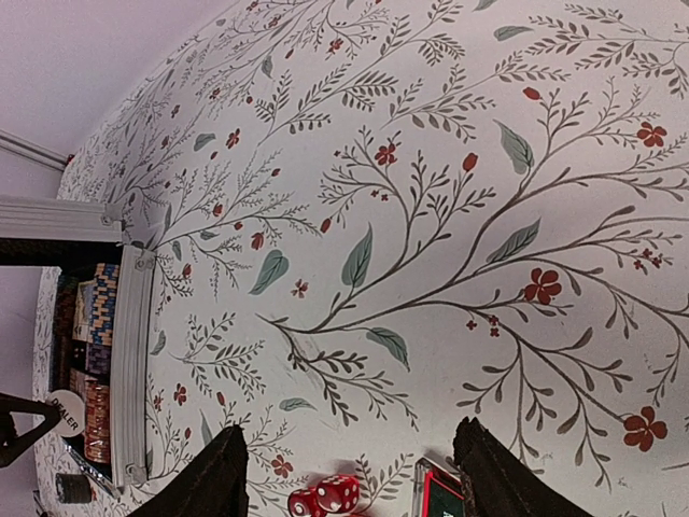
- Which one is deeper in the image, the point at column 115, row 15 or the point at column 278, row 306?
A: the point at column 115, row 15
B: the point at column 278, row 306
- A: the point at column 115, row 15
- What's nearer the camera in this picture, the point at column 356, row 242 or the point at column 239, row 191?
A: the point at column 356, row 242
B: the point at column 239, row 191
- A: the point at column 356, row 242
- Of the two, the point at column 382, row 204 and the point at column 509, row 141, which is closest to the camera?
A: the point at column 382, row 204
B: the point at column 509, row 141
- B: the point at column 509, row 141
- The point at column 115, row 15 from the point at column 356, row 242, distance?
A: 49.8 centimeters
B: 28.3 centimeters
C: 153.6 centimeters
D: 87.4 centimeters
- A: 49.8 centimeters
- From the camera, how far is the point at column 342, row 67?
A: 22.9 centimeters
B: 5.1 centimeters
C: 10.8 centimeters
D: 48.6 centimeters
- A: 22.9 centimeters
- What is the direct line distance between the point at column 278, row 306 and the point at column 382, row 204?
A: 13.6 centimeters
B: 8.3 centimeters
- B: 8.3 centimeters
